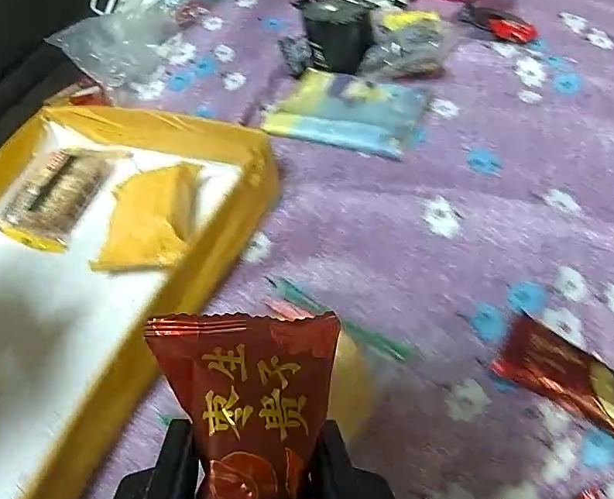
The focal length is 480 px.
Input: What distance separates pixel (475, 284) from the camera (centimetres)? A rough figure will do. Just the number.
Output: 24
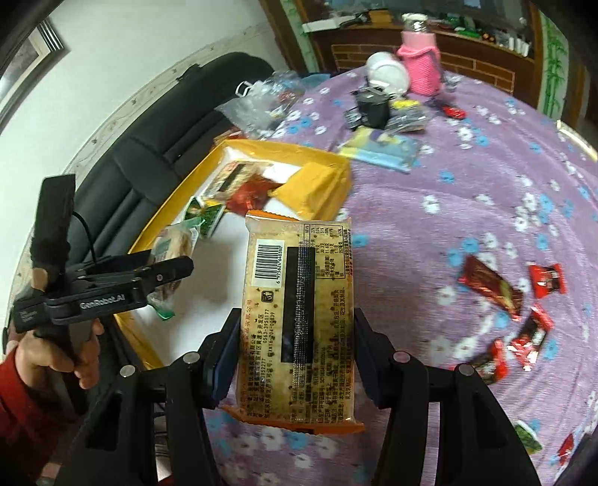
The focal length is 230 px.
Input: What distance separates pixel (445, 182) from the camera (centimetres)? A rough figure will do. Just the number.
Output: 24
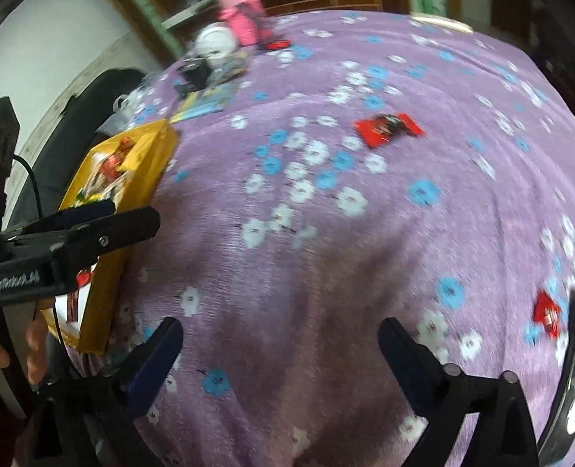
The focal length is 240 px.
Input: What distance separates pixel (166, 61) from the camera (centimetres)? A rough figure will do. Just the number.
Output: 118
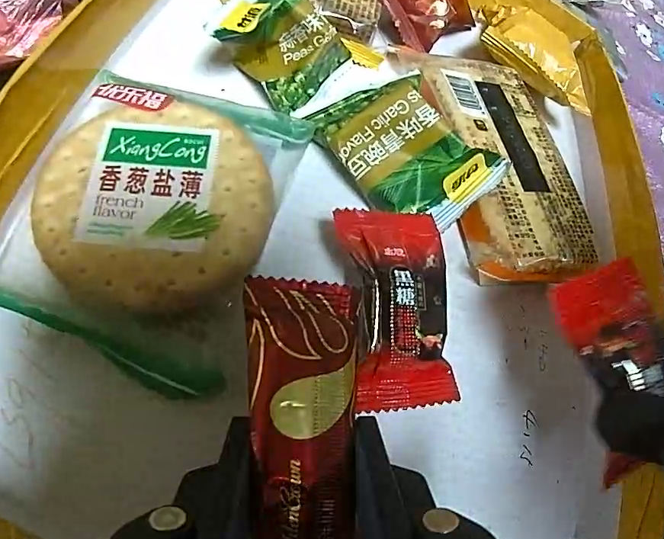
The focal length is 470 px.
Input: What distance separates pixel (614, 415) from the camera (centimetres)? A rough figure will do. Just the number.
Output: 10
